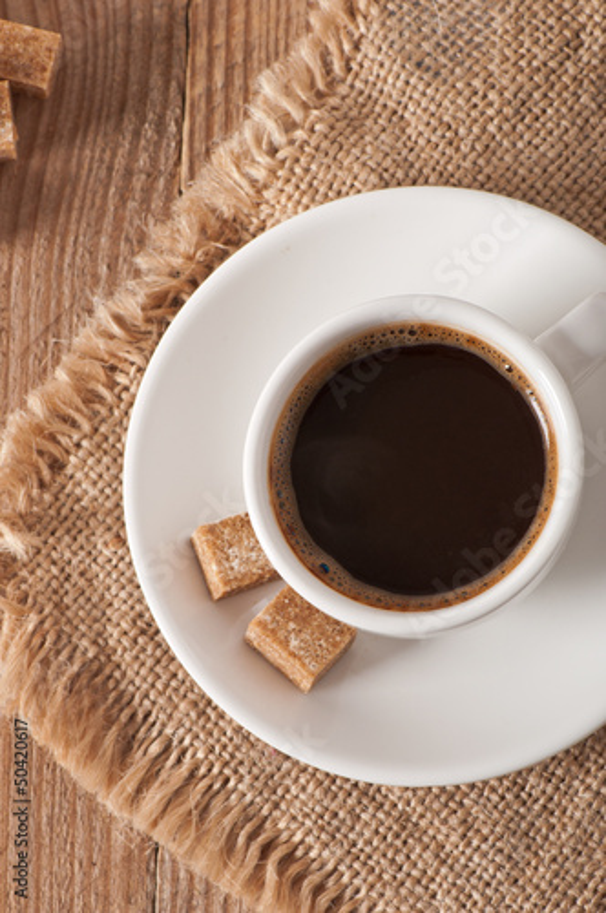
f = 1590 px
| the brown sugar cube at (298, 638) aperture needed (m) | 0.02 |
| the cup rim physical width (m) | 0.07 |
